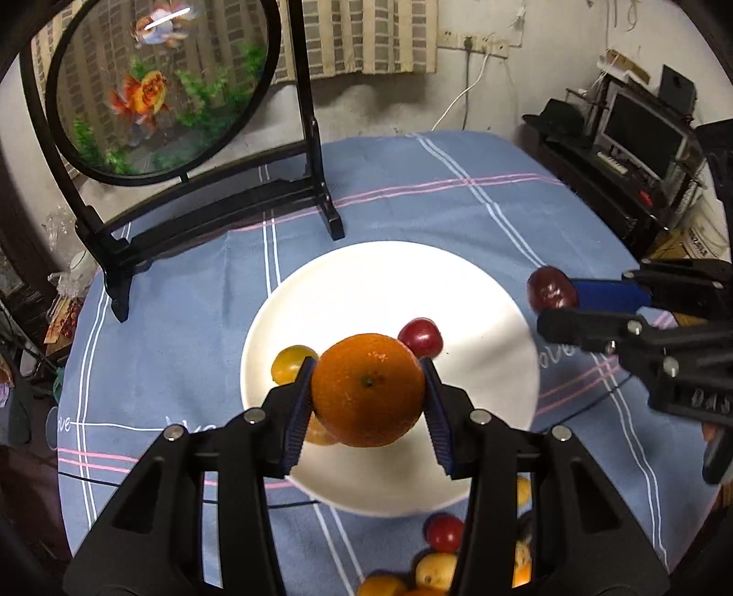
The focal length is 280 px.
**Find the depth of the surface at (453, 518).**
Around 5.9 inches

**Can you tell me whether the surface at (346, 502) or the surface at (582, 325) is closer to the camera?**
The surface at (582, 325)

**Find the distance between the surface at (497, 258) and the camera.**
Around 12.3 inches

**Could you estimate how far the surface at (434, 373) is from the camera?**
Around 4.0 inches

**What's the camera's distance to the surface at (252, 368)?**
Around 8.7 inches

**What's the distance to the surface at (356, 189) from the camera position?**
Around 16.0 inches

